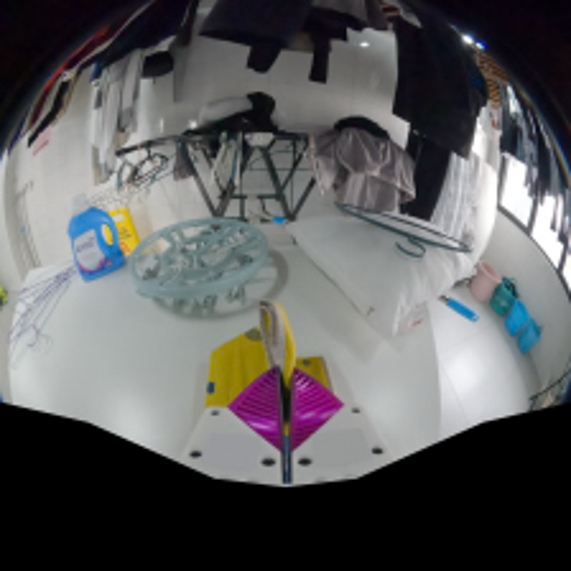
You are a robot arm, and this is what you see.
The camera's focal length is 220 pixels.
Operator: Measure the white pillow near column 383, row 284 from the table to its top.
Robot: about 5.5 inches
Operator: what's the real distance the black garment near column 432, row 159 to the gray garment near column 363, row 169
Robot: about 20.3 inches
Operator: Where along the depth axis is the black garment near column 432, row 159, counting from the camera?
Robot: about 35.4 inches
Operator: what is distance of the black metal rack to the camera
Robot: about 32.0 inches
